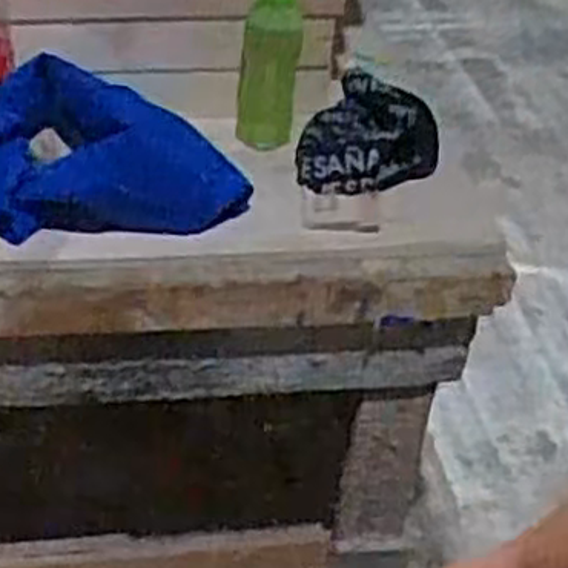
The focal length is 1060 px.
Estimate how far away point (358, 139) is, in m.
1.23
